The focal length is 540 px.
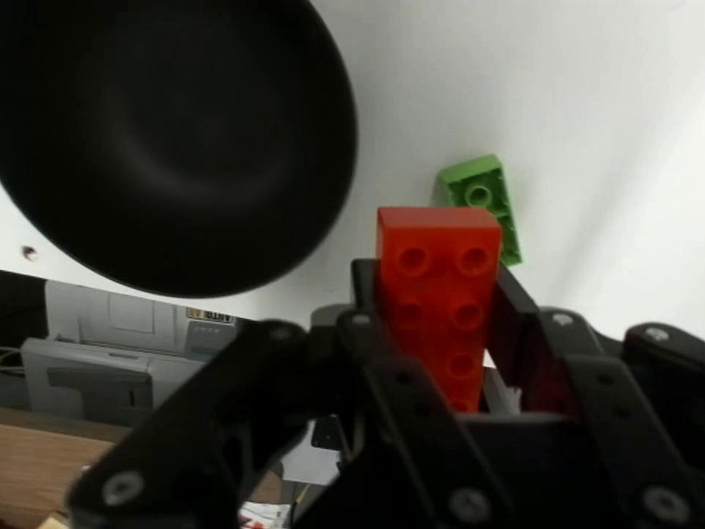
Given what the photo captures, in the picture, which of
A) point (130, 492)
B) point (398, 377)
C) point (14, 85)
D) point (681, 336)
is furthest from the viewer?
point (14, 85)

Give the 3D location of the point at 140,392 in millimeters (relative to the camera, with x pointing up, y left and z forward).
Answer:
(-263, 435, 1089)

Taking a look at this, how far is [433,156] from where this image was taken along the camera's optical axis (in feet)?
1.07

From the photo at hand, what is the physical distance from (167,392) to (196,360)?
0.09 meters

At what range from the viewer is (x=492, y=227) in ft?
0.48

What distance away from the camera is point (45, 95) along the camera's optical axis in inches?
10.40

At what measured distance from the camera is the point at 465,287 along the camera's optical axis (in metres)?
0.15

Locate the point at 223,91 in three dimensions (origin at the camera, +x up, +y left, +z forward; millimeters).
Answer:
(93, 70, 288)

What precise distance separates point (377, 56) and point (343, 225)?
0.10 m

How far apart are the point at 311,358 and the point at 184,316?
0.97m

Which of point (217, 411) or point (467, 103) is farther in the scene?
point (467, 103)

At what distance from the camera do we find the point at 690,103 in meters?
0.32

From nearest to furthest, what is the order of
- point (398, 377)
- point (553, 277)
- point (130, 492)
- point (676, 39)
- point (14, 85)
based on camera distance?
point (130, 492) < point (398, 377) < point (14, 85) < point (676, 39) < point (553, 277)

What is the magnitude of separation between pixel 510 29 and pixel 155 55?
19.0 cm

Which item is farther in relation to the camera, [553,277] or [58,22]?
[553,277]

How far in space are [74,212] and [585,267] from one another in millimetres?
321

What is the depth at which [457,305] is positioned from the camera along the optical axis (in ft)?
0.50

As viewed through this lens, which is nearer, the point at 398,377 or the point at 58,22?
the point at 398,377

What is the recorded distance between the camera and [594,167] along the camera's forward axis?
0.34 m

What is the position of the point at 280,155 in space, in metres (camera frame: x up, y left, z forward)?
(0.061, 0.040, 0.299)

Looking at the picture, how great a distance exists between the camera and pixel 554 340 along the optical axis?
12.2 cm

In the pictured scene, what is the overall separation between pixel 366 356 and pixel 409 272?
47 millimetres

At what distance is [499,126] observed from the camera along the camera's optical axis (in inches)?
12.58
